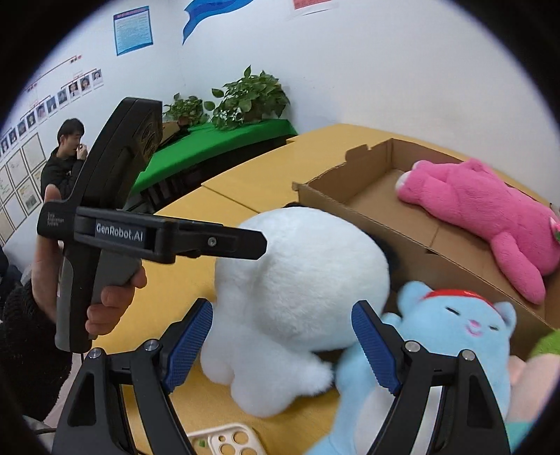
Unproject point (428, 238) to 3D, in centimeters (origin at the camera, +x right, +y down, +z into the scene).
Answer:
(22.8, -0.5, 27.8)

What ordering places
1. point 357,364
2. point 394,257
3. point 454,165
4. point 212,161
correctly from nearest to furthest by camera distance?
point 357,364 → point 394,257 → point 454,165 → point 212,161

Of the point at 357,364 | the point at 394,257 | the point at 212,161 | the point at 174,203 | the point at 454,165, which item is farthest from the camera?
the point at 212,161

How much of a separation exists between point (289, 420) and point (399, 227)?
30.2 centimetres

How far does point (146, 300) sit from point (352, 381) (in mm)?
295

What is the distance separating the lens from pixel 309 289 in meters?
0.136

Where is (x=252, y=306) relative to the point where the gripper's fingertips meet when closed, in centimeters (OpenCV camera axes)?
(-2.1, 0.9, 1.6)

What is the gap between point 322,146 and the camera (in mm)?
652

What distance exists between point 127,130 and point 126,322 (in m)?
0.279

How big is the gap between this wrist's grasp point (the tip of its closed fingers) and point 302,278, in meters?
0.020

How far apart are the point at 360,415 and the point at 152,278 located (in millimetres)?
338

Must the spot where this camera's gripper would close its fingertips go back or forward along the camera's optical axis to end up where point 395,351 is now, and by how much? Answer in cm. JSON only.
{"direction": "back", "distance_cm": 6.0}

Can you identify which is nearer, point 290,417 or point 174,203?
point 290,417

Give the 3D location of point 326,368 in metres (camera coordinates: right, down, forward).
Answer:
(0.036, 0.101, 0.147)

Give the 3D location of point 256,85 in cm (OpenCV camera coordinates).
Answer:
(-13.6, -85.2, 94.8)

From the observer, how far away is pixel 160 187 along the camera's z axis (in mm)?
928

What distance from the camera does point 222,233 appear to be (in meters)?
0.119

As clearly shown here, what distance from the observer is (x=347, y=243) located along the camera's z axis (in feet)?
0.504

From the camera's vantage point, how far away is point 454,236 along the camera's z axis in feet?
0.888

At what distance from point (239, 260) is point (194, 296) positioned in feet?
0.527

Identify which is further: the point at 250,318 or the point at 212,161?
the point at 212,161

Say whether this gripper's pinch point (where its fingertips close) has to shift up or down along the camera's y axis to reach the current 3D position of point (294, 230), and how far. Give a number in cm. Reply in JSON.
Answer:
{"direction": "up", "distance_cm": 4.5}

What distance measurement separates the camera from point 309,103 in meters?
0.982

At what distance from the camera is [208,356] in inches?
6.61

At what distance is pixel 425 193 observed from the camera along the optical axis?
300mm

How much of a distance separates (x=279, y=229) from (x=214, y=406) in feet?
0.610

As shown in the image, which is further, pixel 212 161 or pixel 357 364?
pixel 212 161
